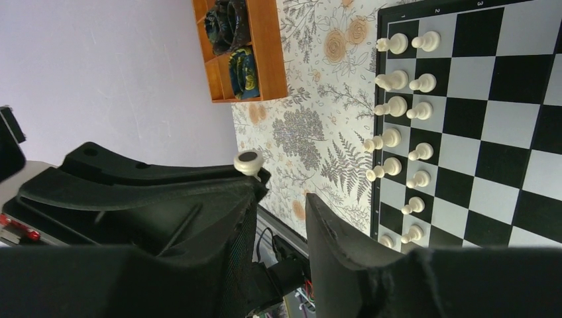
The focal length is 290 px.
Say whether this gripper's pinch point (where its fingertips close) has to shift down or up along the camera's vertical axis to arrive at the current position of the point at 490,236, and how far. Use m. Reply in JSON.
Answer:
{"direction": "down", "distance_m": 0.044}

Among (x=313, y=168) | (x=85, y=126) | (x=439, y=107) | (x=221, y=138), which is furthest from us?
(x=221, y=138)

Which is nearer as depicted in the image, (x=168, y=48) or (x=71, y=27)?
(x=71, y=27)

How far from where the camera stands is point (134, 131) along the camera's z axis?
2.061 ft

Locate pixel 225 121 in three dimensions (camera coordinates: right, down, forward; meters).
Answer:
(-0.149, -0.105, 0.735)

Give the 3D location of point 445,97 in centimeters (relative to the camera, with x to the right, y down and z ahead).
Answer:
(13.7, -5.5, 24.1)

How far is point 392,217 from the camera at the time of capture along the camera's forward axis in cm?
32.6

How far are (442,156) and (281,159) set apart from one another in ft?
1.078

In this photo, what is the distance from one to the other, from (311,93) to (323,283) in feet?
1.195

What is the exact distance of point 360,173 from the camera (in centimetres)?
37.7

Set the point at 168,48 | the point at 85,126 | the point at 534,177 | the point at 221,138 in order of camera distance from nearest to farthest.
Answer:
1. the point at 534,177
2. the point at 85,126
3. the point at 168,48
4. the point at 221,138

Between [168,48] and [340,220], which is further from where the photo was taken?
[168,48]

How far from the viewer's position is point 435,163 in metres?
0.264

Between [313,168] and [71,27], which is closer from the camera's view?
[313,168]

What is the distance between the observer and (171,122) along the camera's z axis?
666mm

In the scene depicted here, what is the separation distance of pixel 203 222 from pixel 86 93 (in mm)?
563

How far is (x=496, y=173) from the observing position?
8.73 inches

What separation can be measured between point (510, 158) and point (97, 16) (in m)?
0.684

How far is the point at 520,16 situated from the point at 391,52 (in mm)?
102

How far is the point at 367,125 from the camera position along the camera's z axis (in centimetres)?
34.5

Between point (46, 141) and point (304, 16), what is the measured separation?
53.9cm

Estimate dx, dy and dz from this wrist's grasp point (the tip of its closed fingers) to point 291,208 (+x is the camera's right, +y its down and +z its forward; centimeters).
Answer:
(1.7, 7.2, 41.6)

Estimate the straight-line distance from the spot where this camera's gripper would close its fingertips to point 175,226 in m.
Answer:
0.064

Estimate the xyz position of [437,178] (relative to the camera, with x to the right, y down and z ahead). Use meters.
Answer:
(0.143, 0.015, 0.266)

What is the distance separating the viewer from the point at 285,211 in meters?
0.592

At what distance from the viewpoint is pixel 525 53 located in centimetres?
18.9

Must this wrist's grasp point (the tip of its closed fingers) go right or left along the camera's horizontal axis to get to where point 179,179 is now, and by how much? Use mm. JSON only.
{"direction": "left", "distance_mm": 59}
